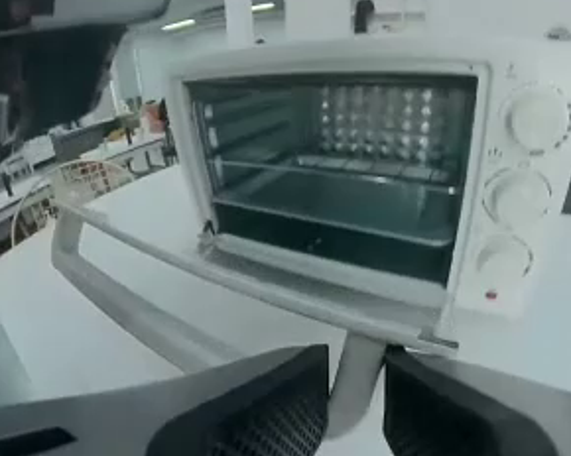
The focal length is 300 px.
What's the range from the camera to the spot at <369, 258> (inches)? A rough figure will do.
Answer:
13
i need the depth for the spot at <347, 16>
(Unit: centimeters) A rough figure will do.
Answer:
289
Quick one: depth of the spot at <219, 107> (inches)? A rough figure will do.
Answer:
14
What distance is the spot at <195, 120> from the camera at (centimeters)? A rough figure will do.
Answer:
36
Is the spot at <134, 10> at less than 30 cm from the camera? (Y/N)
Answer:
Y
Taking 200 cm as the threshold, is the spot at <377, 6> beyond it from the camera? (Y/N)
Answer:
Y
